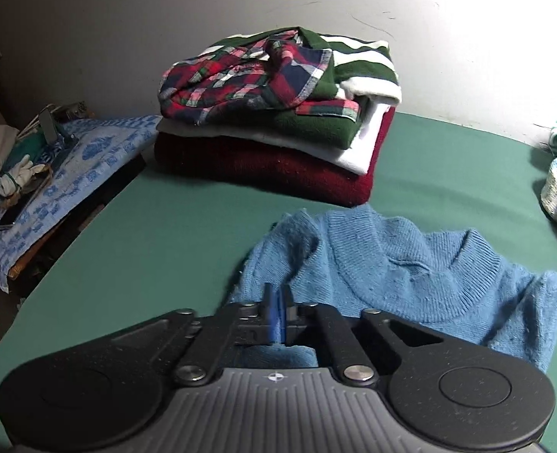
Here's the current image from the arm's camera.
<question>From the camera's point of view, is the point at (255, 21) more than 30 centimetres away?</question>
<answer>Yes.</answer>
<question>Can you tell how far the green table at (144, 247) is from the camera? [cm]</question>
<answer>27.0 centimetres.</answer>
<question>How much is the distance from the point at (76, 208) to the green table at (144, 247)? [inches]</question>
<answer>12.8 inches.</answer>
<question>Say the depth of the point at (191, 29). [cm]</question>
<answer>42.1 centimetres.</answer>
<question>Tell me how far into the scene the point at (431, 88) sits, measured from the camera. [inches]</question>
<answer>13.5 inches.</answer>
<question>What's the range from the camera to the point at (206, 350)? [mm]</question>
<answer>66 millimetres.</answer>
